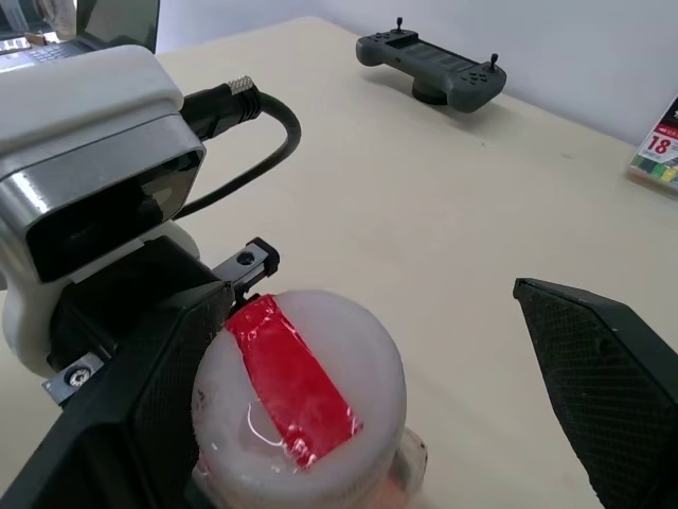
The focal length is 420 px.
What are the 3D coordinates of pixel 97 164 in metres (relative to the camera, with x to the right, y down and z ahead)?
(-0.050, -0.019, 0.086)

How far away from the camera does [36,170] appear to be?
0.080 metres

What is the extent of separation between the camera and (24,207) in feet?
0.261

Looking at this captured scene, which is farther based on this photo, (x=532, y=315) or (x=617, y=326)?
(x=532, y=315)

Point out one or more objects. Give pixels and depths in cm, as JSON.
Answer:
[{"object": "cap", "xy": [300, 408], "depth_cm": 8.0}]

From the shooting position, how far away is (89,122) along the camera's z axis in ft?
0.284

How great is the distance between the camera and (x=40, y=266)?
0.094m

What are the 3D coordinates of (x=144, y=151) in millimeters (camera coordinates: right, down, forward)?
(-42, -23, 92)

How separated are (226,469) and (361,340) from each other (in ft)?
0.119

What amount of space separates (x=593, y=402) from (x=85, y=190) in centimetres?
10.3

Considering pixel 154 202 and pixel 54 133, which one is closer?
pixel 54 133

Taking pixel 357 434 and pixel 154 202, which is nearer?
pixel 357 434

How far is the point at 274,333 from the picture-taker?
3.52 inches

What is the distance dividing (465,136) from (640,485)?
20.21 inches

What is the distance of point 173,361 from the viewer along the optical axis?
0.224ft

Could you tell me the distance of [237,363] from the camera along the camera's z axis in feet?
0.276

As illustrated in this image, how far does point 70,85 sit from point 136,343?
58mm

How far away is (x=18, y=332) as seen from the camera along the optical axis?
0.121 meters
